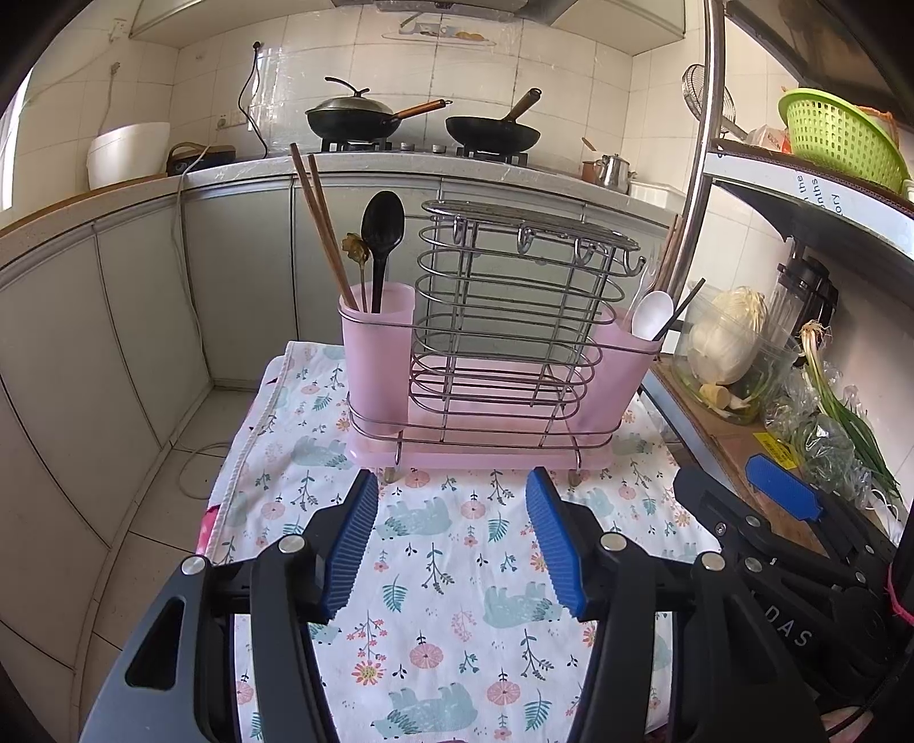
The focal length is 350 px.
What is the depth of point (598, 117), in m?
1.094
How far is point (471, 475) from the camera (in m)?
0.337
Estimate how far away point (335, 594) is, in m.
0.069
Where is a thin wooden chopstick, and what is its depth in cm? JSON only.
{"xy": [325, 230], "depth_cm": 21.2}
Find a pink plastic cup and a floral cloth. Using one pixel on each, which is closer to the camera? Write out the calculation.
Pink plastic cup: at (376, 349), depth ~ 25.6 cm
Floral cloth: at (452, 640), depth ~ 20.7 cm
Depths: 20.7 < 25.6
Closer: floral cloth
